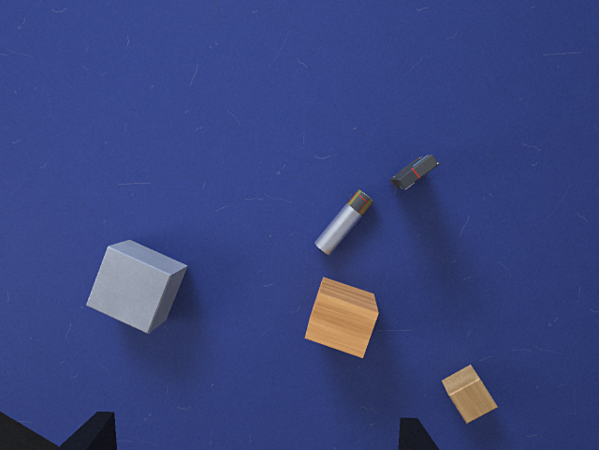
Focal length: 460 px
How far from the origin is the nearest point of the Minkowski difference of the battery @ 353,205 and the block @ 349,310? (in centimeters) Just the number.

1.8

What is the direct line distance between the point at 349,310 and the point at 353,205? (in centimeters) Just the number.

7.3

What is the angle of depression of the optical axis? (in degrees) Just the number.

82

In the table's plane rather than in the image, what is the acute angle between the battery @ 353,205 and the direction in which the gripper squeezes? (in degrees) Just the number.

52

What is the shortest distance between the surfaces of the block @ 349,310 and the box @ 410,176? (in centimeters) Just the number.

7.8

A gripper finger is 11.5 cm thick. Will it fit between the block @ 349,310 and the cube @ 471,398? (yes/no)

no

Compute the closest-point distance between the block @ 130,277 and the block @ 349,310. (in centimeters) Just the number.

10.0

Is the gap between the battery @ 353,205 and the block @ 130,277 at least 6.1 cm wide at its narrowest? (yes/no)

yes

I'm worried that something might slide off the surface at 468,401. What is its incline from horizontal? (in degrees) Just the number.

0

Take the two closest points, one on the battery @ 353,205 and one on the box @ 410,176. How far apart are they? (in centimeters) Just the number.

1.8

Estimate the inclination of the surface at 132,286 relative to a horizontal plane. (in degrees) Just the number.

0

